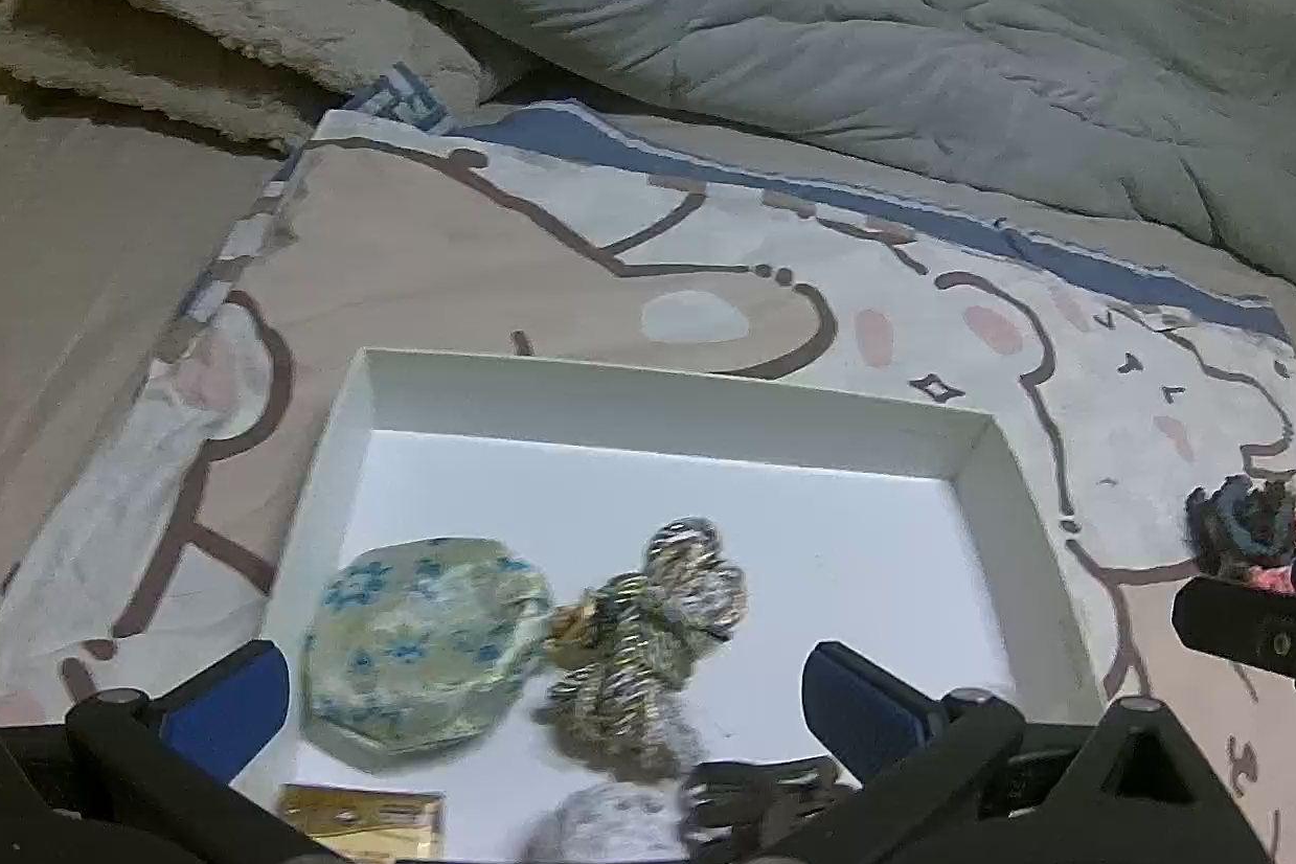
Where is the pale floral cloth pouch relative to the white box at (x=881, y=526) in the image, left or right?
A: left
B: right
A: left
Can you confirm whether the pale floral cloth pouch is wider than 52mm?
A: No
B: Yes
B: Yes
